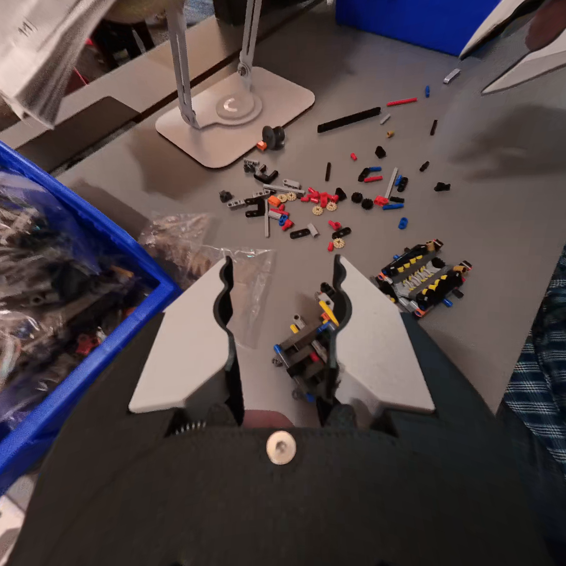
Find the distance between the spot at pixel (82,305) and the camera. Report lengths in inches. 7.5 inches.
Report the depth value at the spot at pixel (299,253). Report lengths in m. 0.271 meters.
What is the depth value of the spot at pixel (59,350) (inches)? 7.3 inches.
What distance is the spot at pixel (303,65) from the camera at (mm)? 433 millimeters.
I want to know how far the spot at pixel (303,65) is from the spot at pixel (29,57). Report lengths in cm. 41.3 centimeters.
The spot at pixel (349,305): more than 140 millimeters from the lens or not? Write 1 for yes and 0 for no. 0
